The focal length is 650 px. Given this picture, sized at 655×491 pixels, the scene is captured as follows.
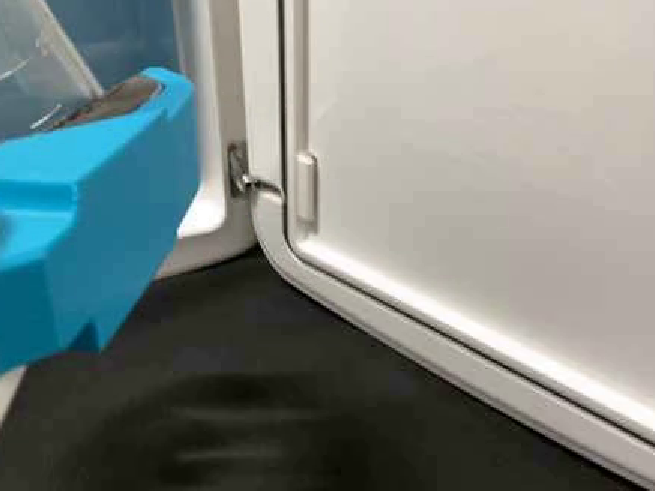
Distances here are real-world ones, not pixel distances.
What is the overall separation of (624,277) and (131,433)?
0.20 metres

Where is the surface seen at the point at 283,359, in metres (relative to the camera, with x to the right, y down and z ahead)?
(-0.022, 0.056, 0.322)

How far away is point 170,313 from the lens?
0.35 m

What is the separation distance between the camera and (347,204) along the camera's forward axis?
1.007ft

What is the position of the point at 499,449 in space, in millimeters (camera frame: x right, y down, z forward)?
(70, 84, 281)

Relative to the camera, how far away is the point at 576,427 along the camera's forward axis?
0.870ft

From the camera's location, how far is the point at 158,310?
35.0 cm

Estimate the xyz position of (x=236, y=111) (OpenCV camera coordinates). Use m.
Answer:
(-0.046, -0.068, 0.329)

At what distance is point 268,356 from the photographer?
322 millimetres

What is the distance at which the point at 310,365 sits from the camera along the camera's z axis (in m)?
0.32

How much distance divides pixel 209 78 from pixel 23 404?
18.1 centimetres

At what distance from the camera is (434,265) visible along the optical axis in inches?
11.23

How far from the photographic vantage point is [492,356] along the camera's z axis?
28.0cm

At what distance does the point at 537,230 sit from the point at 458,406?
0.10 metres

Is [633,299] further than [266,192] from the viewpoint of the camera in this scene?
No

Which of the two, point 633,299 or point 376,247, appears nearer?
point 633,299

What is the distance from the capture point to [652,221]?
217mm

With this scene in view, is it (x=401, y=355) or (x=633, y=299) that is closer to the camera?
(x=633, y=299)

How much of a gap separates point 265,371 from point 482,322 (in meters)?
0.10

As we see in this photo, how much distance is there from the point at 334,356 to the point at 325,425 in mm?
42

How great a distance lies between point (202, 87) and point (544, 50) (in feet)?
0.60
